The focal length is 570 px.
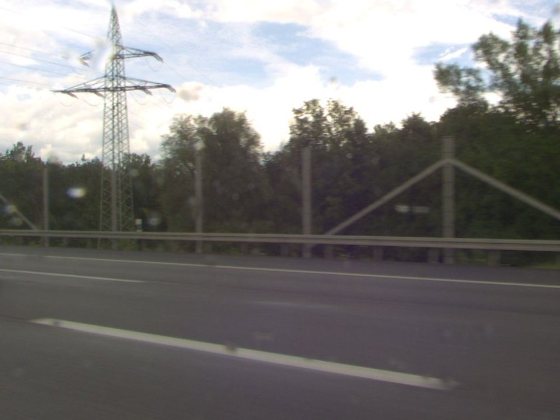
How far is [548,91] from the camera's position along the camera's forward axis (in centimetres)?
3827

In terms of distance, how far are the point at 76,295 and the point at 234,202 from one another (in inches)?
1631

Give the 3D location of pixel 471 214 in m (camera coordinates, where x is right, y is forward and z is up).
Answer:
(13.53, 39.41, -0.31)

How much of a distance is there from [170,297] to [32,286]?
3.96 metres

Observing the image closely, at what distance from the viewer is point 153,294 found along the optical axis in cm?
1086

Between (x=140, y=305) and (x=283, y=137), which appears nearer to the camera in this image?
(x=140, y=305)

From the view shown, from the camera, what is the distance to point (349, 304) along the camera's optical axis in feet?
30.7

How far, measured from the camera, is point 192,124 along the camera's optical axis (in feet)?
180

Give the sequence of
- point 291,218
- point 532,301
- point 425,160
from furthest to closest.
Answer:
point 291,218
point 425,160
point 532,301

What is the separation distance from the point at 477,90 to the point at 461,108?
8.49 metres

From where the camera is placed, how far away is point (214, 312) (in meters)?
8.94

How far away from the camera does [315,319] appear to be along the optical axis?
26.6 ft

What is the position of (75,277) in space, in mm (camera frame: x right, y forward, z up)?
(-4853, 14134, -1565)

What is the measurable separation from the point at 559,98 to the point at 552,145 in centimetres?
447

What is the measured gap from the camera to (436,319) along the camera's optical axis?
806cm

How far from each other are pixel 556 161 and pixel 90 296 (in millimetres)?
32822

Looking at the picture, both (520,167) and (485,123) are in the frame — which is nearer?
(520,167)

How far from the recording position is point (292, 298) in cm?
1027

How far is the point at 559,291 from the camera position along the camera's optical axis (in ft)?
35.2

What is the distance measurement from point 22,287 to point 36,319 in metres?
4.29

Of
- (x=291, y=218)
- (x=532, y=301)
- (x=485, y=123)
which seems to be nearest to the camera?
(x=532, y=301)

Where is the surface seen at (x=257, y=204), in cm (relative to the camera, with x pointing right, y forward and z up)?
(-214, 5850, 55)

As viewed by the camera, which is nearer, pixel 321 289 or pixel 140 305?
pixel 140 305
